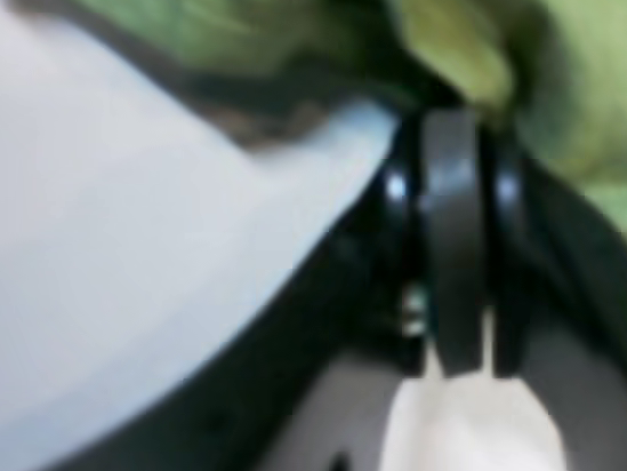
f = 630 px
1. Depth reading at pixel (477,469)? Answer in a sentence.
Pixel (477,469) sits 111mm from the camera.
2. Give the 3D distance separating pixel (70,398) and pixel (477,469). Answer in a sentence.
From pixel (70,398) to pixel (477,469) it is 68mm.
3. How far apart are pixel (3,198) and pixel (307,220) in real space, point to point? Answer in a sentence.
The distance separating pixel (3,198) and pixel (307,220) is roughly 45mm.
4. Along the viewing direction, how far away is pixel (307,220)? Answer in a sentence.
In camera coordinates, pixel (307,220) has a depth of 107mm.
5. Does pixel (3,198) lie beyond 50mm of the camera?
Yes
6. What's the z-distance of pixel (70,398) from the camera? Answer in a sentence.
Pixel (70,398) lies at roughly 114mm from the camera.
